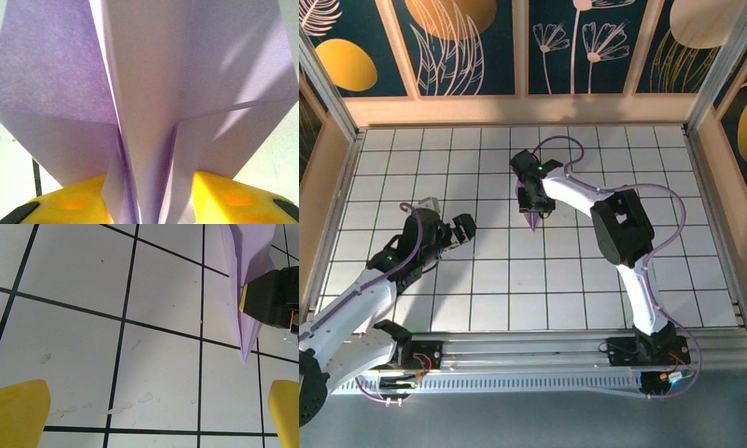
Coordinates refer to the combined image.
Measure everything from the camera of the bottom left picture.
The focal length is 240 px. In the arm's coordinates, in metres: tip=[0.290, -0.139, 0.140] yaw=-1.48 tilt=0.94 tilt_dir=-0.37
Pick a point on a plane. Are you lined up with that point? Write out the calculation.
Plane: at (243, 249)
Spot straight below the gripper: (76, 391)
Error right in the picture: about 0.230 m
Error up in the picture: about 0.210 m
Picture right, in the arm's axes = (cos(yaw), sin(yaw)) = (cos(-1.48), sin(-1.48)) = (0.091, -0.996)
Picture up, in the arm's axes = (-sin(yaw), cos(yaw)) = (0.996, 0.091)
Move = error right * picture right + error up * picture up = 0.230 * (0.091, -0.996) + 0.210 * (0.996, 0.091) = (0.230, -0.210) m
Goal = tip + move = (0.290, -0.139) + (0.230, -0.210) = (0.520, -0.349) m
Distance to move = sqrt(0.230^2 + (-0.210)^2) = 0.311 m
Lined up (within 0.02 m)? 0.311 >= 0.02, so no
